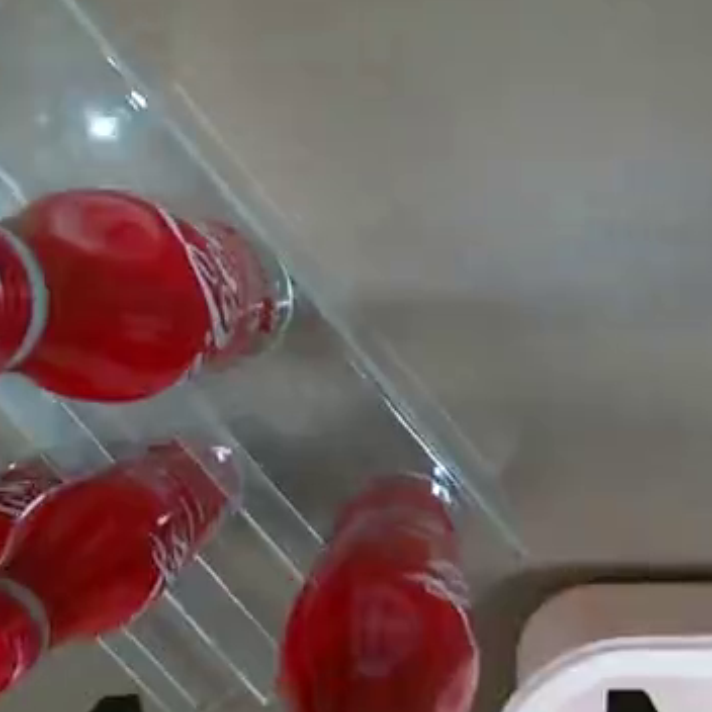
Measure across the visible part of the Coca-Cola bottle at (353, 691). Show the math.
Actual size: about 4.4 cm
Opposite edges: (279, 685), (473, 701)
Size in the image = sqrt((473 - 279)^2 + (701 - 685)^2) = 195 px
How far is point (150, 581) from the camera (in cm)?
26.2
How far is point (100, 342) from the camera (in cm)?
16.1
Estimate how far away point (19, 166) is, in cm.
43.1
